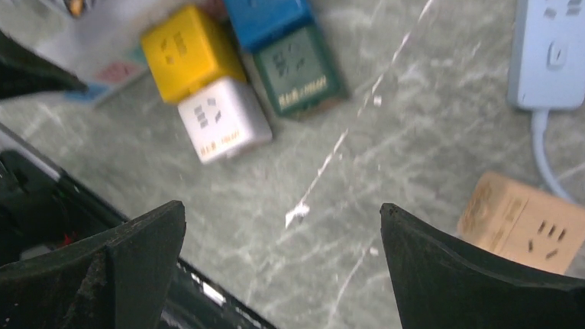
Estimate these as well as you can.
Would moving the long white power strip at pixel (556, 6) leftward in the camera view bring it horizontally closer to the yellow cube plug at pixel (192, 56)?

yes

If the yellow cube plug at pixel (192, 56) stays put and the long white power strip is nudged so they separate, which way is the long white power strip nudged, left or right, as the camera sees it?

right

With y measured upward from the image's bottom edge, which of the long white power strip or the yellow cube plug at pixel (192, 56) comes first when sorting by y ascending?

the yellow cube plug

